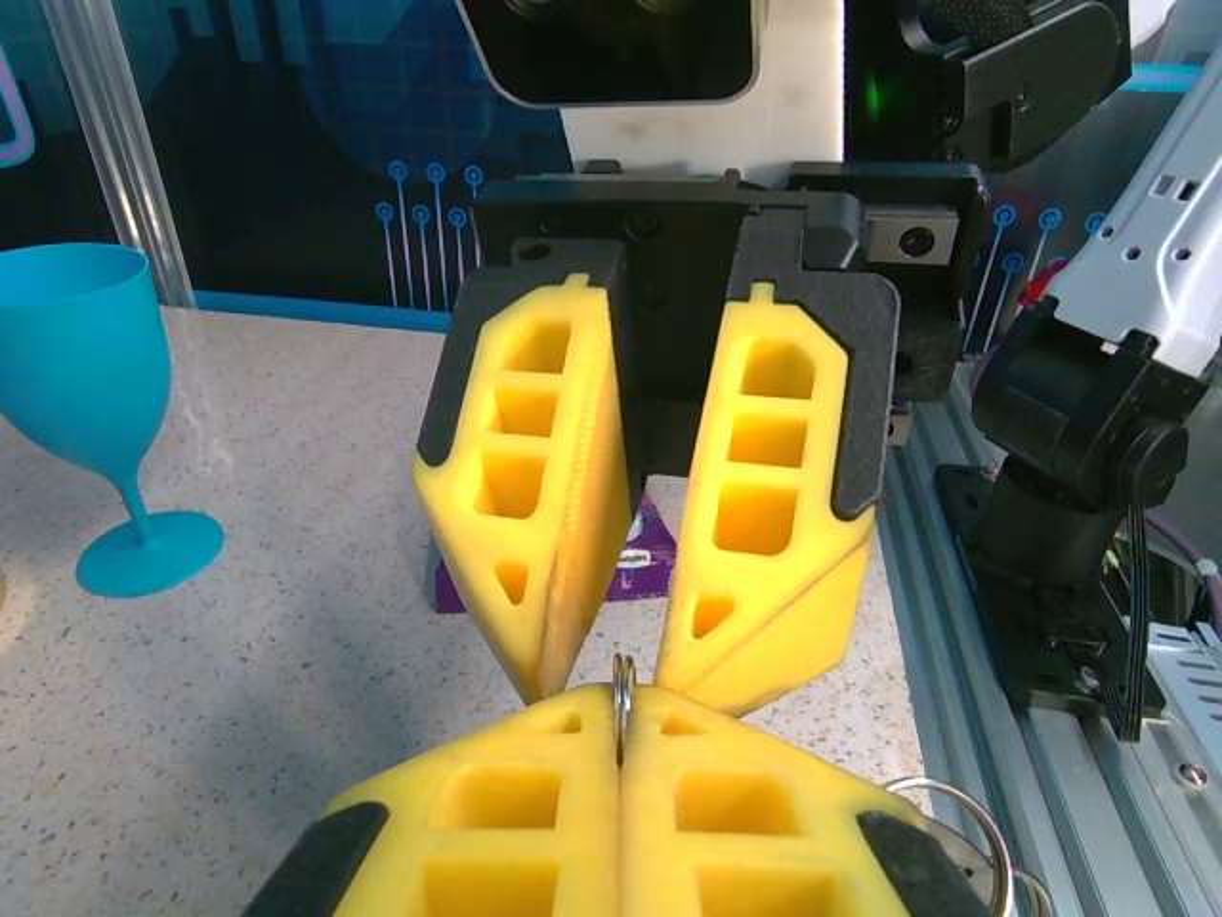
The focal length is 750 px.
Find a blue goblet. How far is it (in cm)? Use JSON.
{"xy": [77, 363], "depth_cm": 32.1}
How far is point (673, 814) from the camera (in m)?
0.064
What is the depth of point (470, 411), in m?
0.113
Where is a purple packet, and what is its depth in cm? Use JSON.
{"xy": [650, 564], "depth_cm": 40.6}
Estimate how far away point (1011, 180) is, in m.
0.595
